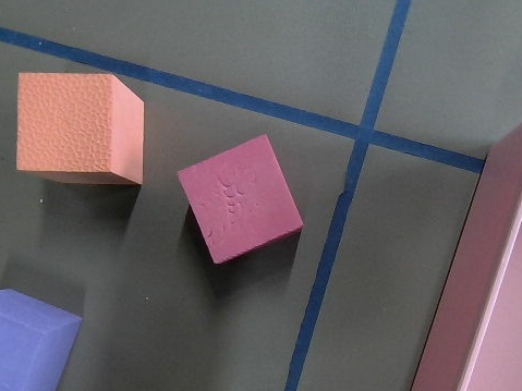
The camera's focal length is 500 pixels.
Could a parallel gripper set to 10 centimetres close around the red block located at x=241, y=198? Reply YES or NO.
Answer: YES
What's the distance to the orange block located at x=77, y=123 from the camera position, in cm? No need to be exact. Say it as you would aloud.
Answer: Thirty-one centimetres
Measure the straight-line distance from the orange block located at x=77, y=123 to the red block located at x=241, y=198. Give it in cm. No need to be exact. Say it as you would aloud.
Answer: Eleven centimetres
